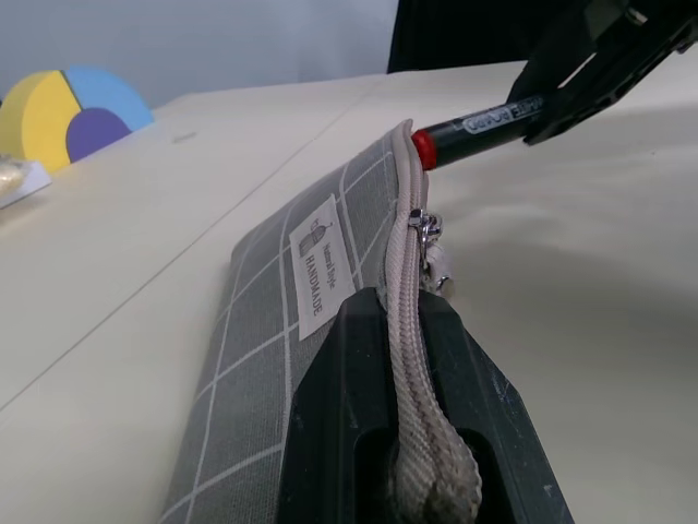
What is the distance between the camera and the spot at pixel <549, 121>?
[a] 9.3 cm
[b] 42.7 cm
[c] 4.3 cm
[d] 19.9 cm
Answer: [d] 19.9 cm
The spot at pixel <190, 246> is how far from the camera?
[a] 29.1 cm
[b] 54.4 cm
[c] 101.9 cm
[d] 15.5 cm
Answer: [a] 29.1 cm
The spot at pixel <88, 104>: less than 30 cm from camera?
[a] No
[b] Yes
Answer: [a] No
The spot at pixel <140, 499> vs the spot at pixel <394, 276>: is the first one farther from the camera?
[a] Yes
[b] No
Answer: [a] Yes
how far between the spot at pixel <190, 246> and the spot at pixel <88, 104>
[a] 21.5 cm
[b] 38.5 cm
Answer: [b] 38.5 cm
